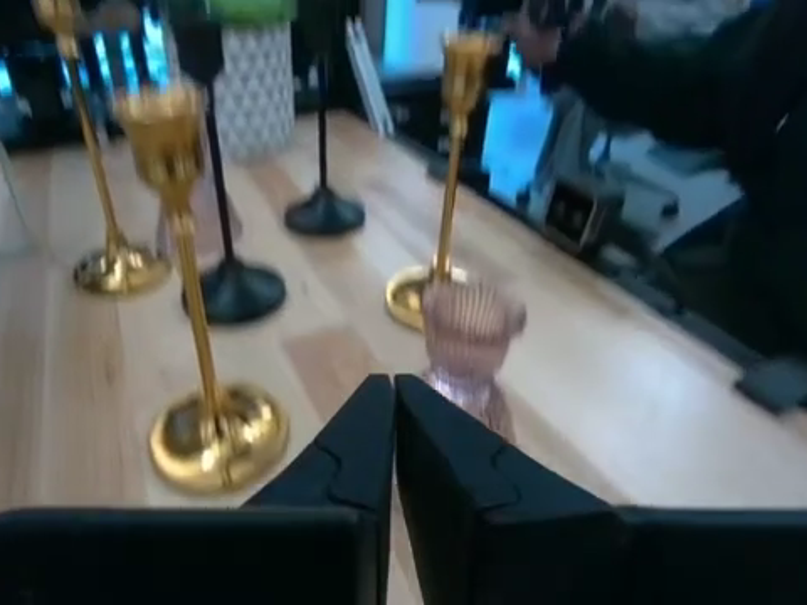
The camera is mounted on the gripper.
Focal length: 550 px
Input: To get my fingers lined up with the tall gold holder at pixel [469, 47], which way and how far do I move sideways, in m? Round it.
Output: right 0.05
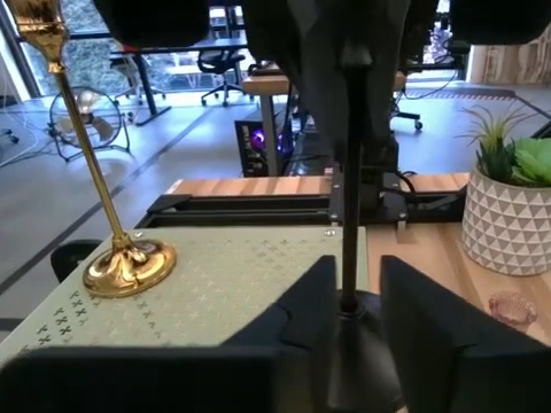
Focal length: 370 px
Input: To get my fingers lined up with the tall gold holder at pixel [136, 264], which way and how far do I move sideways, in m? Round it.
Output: left 0.16
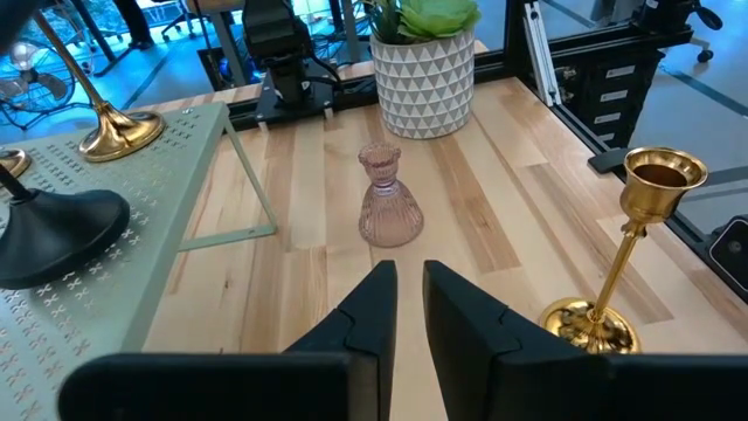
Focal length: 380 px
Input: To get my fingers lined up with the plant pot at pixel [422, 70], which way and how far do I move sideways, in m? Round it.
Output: right 0.04
